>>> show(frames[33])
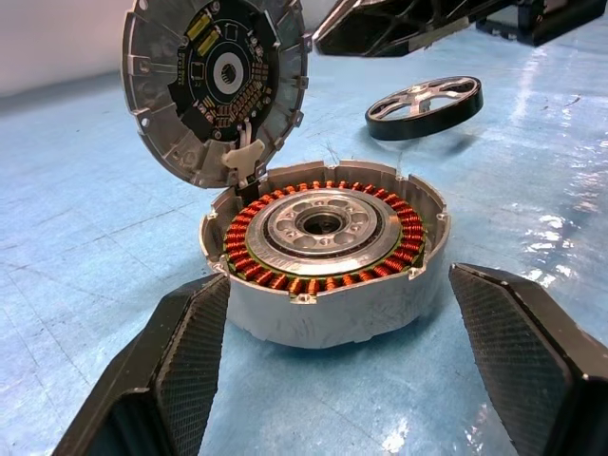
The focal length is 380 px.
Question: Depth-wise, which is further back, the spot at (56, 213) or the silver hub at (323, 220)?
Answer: The spot at (56, 213) sits farther back.

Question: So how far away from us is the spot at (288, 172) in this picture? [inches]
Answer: About 6.5 in.

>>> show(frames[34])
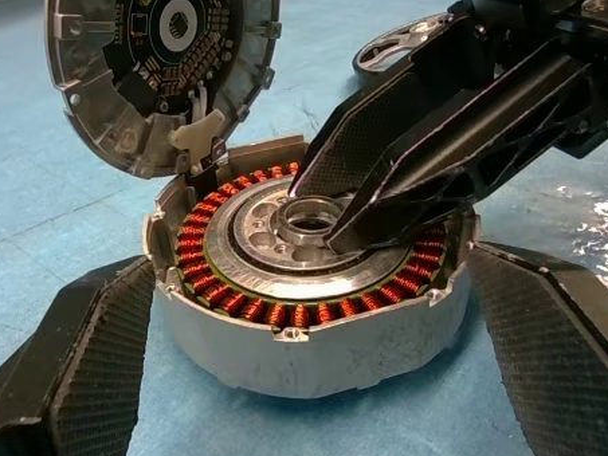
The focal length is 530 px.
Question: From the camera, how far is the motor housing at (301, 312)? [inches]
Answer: Roughly 4.7 in from the viewpoint.

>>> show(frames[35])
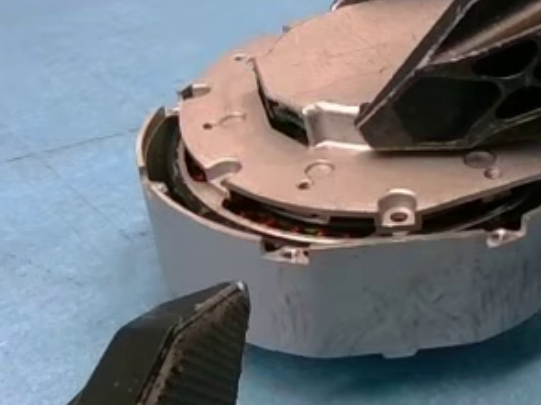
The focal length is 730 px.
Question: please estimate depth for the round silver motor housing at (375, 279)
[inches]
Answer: The depth is 4.5 in.

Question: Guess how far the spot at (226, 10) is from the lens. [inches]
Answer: The spot at (226, 10) sits about 11.9 in away.

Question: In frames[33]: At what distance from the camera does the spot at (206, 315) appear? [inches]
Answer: It's about 3.4 in away.

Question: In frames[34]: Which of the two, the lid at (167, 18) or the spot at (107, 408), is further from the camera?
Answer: It would be the lid at (167, 18).

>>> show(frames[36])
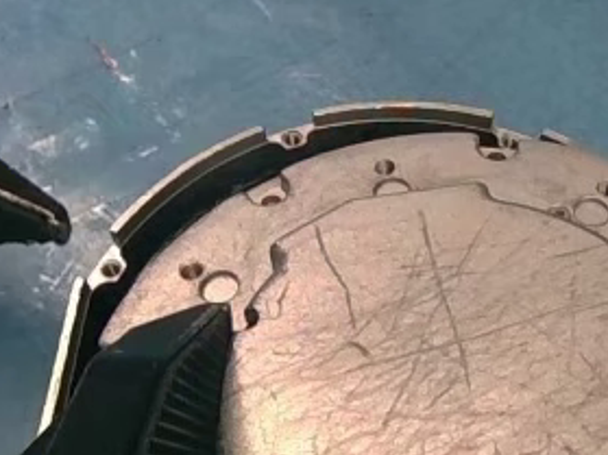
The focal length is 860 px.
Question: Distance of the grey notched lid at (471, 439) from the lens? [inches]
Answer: Around 3.5 in.

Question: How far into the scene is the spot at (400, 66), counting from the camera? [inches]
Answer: Approximately 7.2 in.

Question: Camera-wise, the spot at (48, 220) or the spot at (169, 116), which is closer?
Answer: Looks like the spot at (48, 220).

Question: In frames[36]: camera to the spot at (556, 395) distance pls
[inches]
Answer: Roughly 3.6 in.

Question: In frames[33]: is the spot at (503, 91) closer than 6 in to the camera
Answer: Nope

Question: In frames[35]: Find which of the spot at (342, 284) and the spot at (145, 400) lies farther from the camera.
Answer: That's the spot at (342, 284).

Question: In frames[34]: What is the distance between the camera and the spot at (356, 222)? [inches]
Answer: That's 5.1 in.

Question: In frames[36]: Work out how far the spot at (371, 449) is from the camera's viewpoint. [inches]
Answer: I'd estimate 3.6 in.

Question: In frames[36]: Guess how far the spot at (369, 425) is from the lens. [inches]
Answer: Depth: 3.6 in.

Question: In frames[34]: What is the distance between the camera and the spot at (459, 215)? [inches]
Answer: About 5.5 in.

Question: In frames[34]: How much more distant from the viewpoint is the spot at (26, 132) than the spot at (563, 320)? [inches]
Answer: Just about 7.1 in.

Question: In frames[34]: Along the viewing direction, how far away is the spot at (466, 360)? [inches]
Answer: I'd say 5.6 in.

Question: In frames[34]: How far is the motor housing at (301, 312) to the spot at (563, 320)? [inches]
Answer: About 2.3 in, straight-line.

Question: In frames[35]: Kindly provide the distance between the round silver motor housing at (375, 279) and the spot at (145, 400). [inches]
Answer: The distance is about 2.0 in.

